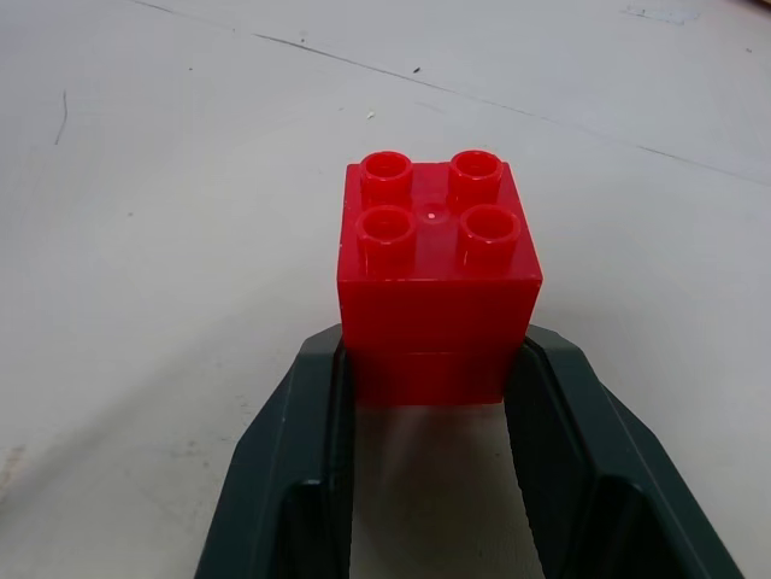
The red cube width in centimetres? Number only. 3.1
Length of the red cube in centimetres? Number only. 4.7
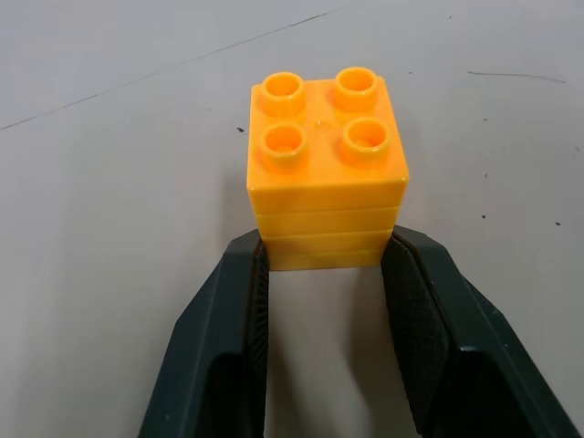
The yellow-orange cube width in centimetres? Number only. 3.3
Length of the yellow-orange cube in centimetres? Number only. 4.8
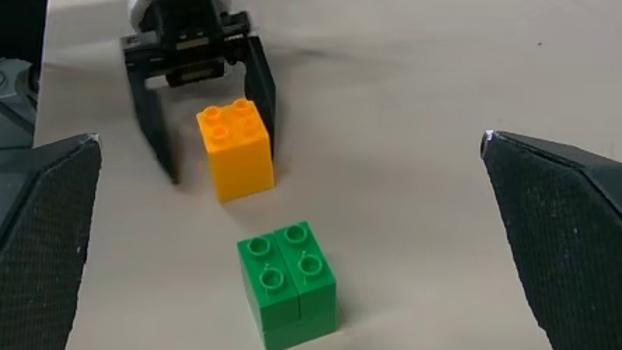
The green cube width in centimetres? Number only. 3.2
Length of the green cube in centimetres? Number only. 4.5
